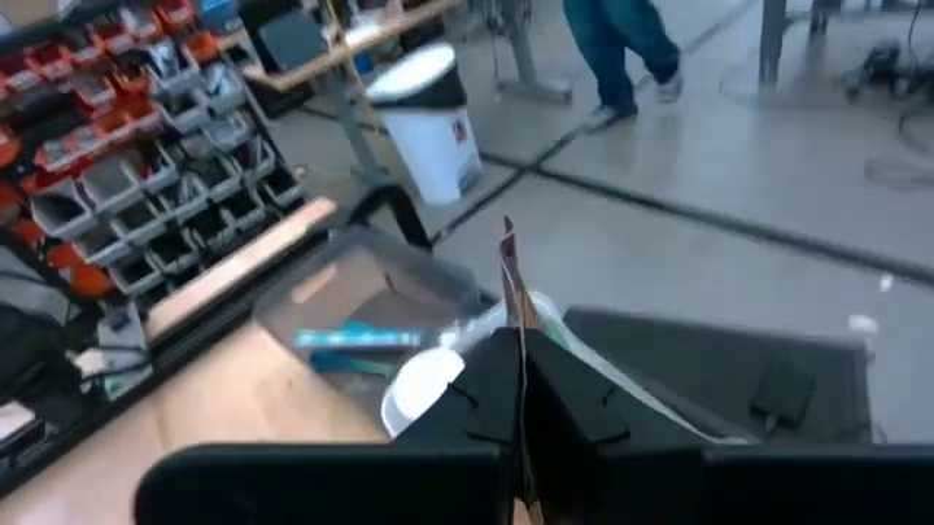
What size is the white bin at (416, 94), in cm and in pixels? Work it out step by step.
Real size ≈ 65.4 cm
Edge pixels: (403, 58), (470, 185)
Apparent size = √((470 - 403)² + (185 - 58)²) = 144 px
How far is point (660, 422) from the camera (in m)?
0.063
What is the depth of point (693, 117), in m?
2.234
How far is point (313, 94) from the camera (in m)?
4.292
